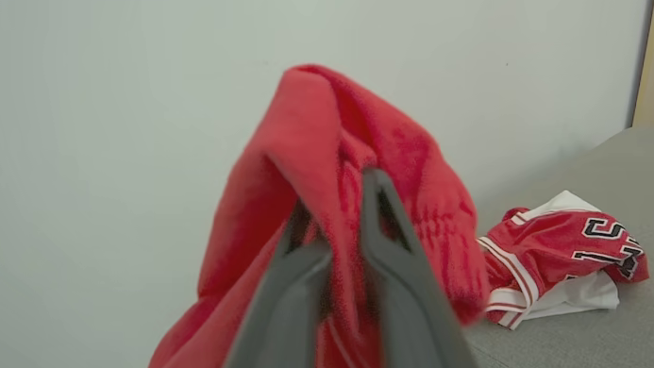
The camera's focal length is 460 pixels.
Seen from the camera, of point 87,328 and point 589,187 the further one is point 589,187.
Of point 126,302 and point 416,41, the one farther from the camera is point 416,41.
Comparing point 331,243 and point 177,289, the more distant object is point 177,289.
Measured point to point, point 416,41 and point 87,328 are 59.3 cm apart.
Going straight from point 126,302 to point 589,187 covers 73.2 cm.
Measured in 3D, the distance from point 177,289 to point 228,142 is 18.7 cm.
